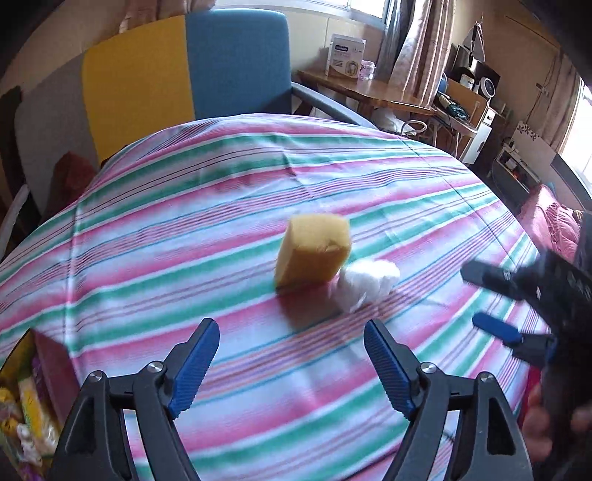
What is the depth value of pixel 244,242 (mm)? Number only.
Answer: 247
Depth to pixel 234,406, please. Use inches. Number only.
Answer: 6.0
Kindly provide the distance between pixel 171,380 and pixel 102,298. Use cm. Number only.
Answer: 20.0
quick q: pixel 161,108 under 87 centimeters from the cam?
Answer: Yes.
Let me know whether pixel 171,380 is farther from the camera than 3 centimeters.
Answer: Yes.
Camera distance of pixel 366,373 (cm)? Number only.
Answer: 17.7
